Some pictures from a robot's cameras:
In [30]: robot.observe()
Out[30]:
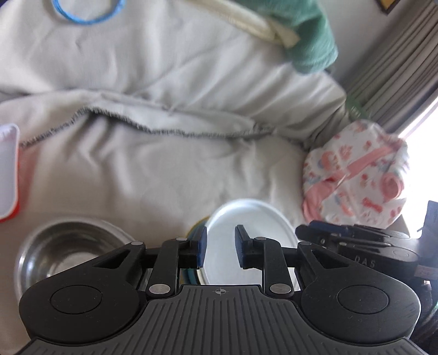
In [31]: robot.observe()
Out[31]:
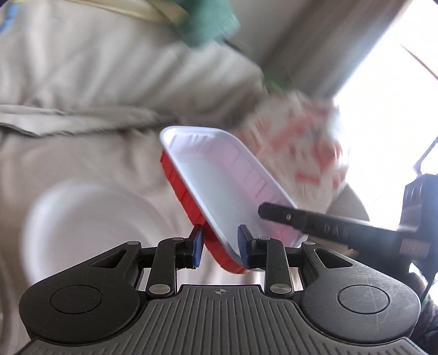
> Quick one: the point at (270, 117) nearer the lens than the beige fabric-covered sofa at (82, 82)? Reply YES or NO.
NO
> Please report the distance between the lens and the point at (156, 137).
The point at (156, 137) sits 47.0 centimeters from the camera.
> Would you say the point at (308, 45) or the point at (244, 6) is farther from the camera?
Out of the point at (308, 45) and the point at (244, 6), the one further from the camera is the point at (308, 45).
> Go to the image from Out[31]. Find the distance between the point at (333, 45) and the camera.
Along the camera's viewing axis, the point at (333, 45) is 65.7 centimeters out.
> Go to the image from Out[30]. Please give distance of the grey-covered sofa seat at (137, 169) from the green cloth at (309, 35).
Measured in 3D, the distance from the grey-covered sofa seat at (137, 169) to the green cloth at (309, 35) is 45.8 centimeters.
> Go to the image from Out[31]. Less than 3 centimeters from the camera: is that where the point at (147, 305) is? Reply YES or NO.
NO
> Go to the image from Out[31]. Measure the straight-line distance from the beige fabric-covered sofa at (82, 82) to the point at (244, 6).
Between the beige fabric-covered sofa at (82, 82) and the point at (244, 6), the distance is 72.5 centimeters.
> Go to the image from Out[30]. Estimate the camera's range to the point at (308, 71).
The range from the camera to the point at (308, 71) is 43.2 centimeters.
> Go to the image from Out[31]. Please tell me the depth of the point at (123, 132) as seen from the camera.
In camera coordinates, the point at (123, 132) has a depth of 41.4 centimeters.
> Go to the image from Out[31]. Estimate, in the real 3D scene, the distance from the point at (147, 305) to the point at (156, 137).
Straight-line distance, the point at (147, 305) to the point at (156, 137): 46.0 centimeters.
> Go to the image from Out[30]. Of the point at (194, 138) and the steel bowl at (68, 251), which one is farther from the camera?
Of the two, the steel bowl at (68, 251) and the point at (194, 138), the farther is the point at (194, 138).
